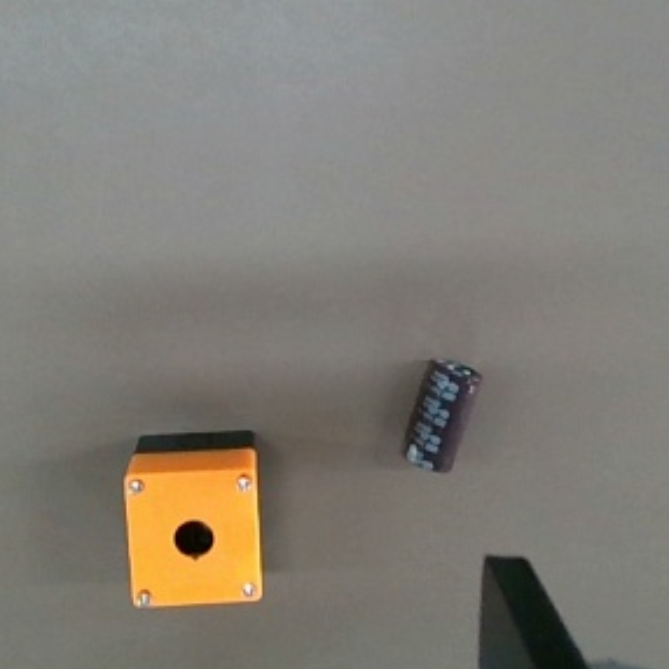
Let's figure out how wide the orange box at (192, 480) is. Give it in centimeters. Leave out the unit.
7.2
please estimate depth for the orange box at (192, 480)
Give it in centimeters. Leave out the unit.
49.4
